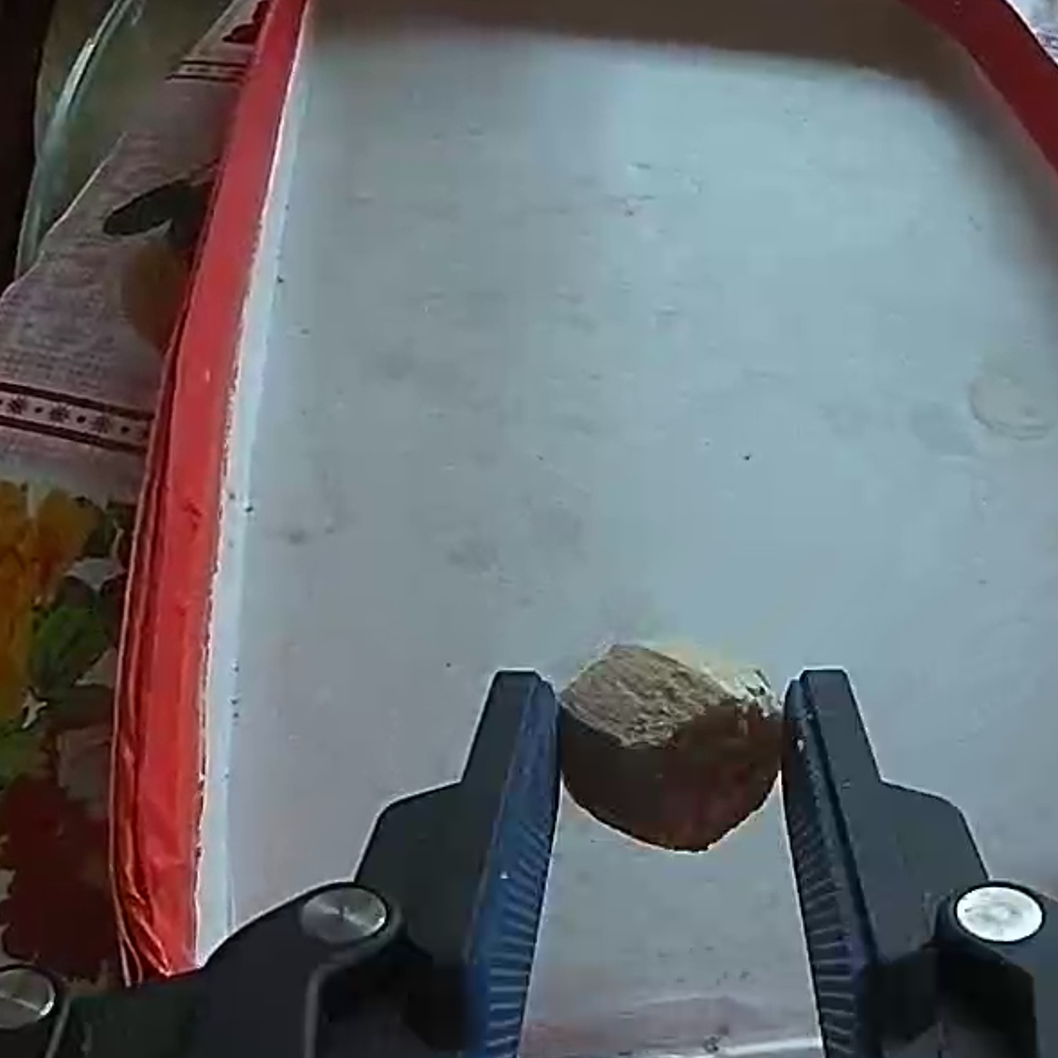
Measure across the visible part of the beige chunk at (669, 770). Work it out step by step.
True size ≈ 2.4 cm
Edges: (669, 643), (669, 848)
Size in pixels = 848 − 643 = 205 px
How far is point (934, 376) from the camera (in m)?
0.232
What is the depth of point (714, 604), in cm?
18.3
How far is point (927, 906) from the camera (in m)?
0.081
